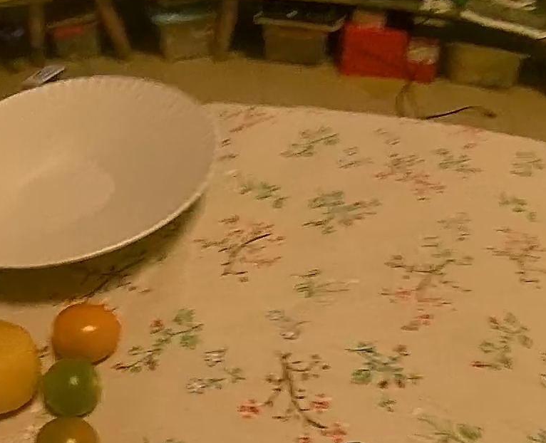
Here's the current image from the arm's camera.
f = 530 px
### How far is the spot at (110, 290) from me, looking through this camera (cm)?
Approx. 30.6 cm.

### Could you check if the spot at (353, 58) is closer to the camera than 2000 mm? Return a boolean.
True

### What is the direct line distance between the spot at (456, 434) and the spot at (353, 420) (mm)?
Approx. 57 mm.

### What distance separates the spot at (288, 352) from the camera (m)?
Approx. 0.277 m.

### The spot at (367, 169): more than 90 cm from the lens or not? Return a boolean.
False

